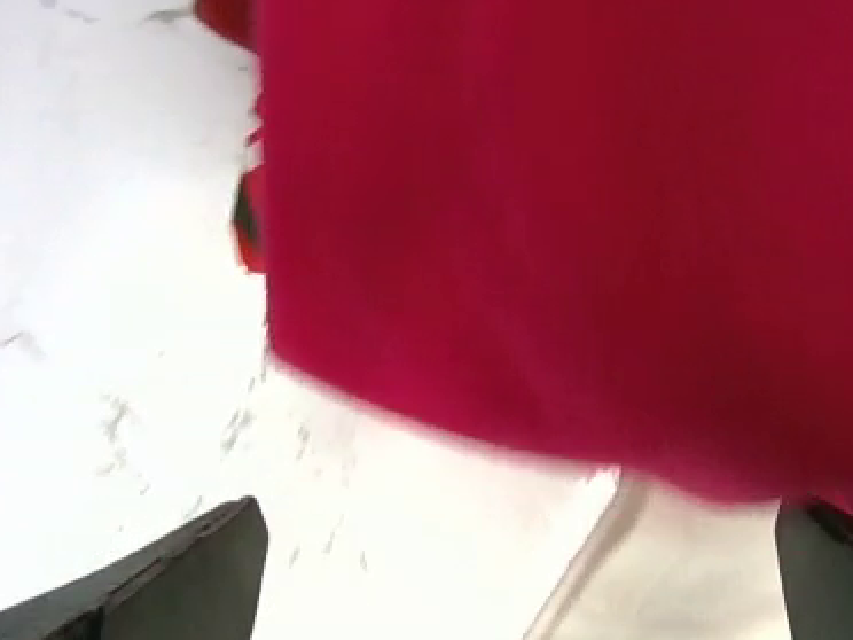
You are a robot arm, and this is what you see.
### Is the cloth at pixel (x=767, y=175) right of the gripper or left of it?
Right.

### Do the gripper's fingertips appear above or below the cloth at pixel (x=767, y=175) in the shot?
Below.

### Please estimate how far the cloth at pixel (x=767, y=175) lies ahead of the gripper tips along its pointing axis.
0.022 m.

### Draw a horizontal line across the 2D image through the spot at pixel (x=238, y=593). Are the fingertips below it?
No.

